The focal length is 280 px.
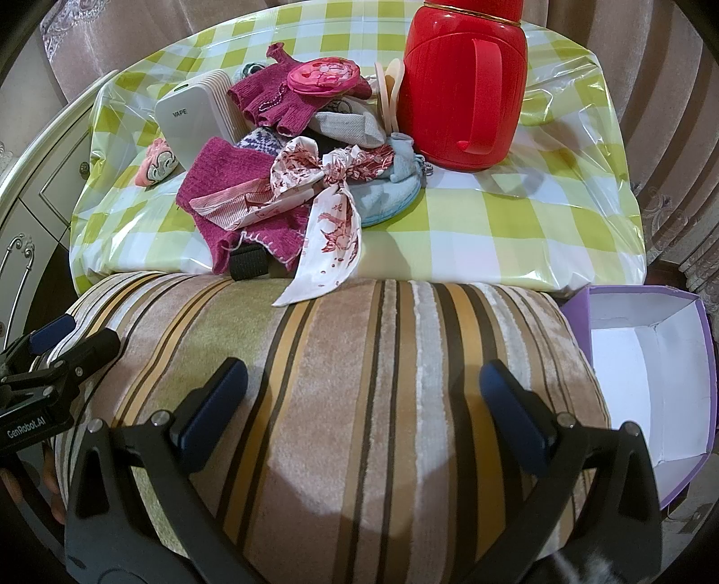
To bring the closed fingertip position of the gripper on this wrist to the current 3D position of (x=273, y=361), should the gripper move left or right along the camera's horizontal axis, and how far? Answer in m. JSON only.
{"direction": "left", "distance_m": 0.040}

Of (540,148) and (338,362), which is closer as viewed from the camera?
(338,362)

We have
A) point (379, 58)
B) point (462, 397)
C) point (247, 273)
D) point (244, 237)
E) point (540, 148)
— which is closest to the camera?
point (462, 397)

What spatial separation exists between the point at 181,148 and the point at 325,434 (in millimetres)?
326

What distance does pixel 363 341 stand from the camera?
12.0 centimetres

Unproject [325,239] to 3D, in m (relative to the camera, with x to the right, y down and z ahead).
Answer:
(-0.023, -0.027, 0.170)

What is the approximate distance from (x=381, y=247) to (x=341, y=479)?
172 mm

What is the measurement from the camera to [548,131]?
29.2cm

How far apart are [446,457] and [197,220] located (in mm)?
254

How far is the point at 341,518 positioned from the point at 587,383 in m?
0.13

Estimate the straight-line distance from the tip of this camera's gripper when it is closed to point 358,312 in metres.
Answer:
0.02

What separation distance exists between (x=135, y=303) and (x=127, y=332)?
2.9 centimetres

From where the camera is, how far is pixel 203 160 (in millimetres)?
201

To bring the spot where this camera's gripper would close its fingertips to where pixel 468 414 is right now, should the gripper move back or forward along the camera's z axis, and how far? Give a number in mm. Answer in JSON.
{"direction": "back", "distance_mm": 36}

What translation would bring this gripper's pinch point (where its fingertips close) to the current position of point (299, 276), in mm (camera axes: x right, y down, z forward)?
(-40, -40, 37)

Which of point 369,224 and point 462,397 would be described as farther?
point 369,224

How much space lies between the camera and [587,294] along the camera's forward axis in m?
0.18

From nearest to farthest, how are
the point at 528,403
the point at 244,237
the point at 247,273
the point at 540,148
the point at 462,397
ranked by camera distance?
the point at 528,403 < the point at 462,397 < the point at 247,273 < the point at 244,237 < the point at 540,148

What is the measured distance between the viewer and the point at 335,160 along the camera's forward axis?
7.48 inches

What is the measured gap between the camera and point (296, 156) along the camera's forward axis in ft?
0.62

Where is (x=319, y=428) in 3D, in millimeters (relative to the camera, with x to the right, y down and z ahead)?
(-16, 54, 91)

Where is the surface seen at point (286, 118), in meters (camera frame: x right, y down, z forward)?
(-0.071, -0.153, 0.219)

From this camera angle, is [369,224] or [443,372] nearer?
[443,372]

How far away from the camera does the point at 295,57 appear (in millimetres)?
400

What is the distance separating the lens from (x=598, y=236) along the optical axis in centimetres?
21.7

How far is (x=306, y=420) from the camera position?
0.09 metres

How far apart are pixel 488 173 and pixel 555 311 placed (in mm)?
172
